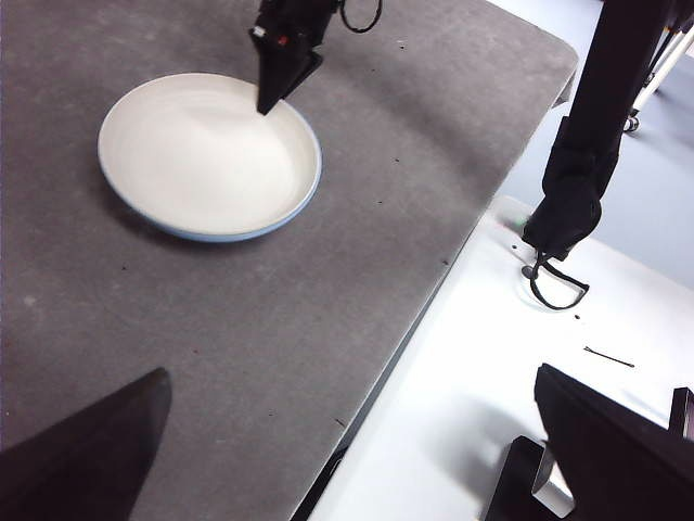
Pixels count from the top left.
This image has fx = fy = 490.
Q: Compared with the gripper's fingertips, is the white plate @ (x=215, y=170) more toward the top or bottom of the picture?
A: top
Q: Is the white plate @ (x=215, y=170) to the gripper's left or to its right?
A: left
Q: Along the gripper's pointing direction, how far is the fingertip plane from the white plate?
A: 42.2 cm
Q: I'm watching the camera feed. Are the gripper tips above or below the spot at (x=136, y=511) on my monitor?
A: above
